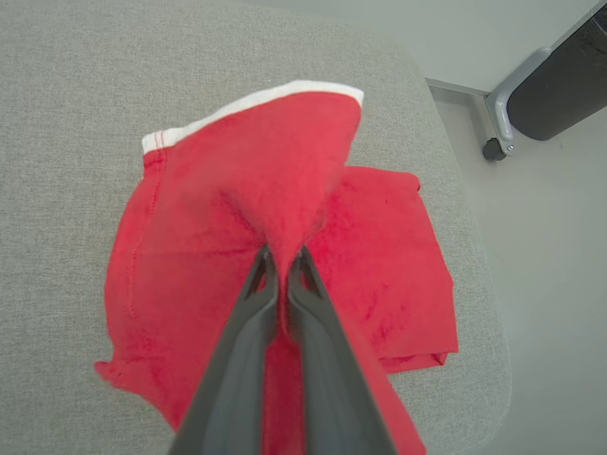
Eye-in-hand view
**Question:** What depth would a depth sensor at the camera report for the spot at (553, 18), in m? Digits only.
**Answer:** 0.746

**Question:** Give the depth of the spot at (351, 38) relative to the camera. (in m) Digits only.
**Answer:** 0.407

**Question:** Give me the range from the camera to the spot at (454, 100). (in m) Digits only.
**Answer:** 0.986

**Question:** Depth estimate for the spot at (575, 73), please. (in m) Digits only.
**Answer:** 0.835

